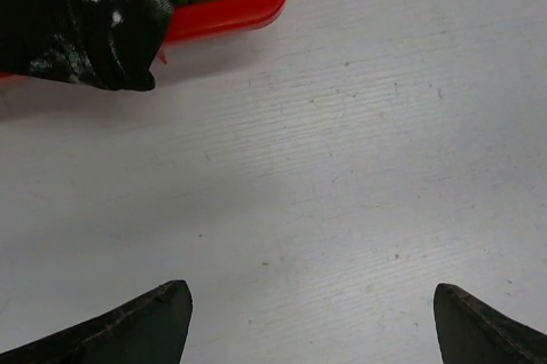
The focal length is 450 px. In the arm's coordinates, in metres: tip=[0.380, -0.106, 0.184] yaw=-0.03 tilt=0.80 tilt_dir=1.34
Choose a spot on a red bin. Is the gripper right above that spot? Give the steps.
Red bin: pixel (238, 4)
Where the gripper would land: (273, 242)
Error right in the image ≈ -0.022 m
Error up in the image ≈ 0.123 m
Image right, in the arm's axes = (cos(yaw), sin(yaw)) = (cos(-0.03), sin(-0.03)) = (1.000, -0.030)
Image up, in the arm's axes = (-sin(yaw), cos(yaw)) = (0.030, 1.000)
Move = error right × image right + error up × image up = -0.022 × (1.000, -0.030) + 0.123 × (0.030, 1.000) = (-0.018, 0.124) m
Target = tip + move = (0.380, -0.106) + (-0.018, 0.124) = (0.362, 0.018) m
Distance to move = √((-0.018)² + 0.124²) = 0.125 m
Lined up (within 0.02 m)? 0.125 ≥ 0.02, so no
